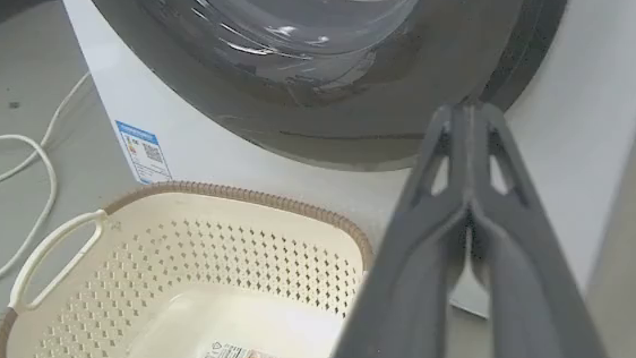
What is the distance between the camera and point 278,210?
2.035 ft

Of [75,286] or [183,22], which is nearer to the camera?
[183,22]

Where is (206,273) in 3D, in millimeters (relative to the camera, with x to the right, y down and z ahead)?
(-124, 107, 722)

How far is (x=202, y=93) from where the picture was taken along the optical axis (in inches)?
22.14

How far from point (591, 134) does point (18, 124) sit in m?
0.96

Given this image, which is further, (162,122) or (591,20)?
(162,122)

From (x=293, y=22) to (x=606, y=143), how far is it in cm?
30.5

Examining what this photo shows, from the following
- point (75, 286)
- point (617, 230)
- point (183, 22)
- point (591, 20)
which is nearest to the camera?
point (591, 20)

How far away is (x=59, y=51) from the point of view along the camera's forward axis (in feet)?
4.00

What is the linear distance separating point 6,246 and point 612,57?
0.80 metres

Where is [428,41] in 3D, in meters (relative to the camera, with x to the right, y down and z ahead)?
(0.077, -0.097, 0.383)

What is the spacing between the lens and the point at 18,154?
0.98m

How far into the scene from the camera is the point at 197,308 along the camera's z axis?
2.360 feet

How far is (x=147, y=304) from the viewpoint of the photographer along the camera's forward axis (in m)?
0.71

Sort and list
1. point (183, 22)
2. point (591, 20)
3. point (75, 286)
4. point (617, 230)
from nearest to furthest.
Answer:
point (591, 20) < point (183, 22) < point (75, 286) < point (617, 230)

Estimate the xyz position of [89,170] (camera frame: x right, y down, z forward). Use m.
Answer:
(-0.331, -0.018, 0.932)

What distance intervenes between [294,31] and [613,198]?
1.054 feet

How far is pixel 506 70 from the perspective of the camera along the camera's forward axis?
34.1cm

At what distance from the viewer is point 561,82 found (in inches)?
14.64

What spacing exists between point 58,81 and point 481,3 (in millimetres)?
986

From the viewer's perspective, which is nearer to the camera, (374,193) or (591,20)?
(591,20)

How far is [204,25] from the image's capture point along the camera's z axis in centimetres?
53.3

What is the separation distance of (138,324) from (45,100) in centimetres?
56.4
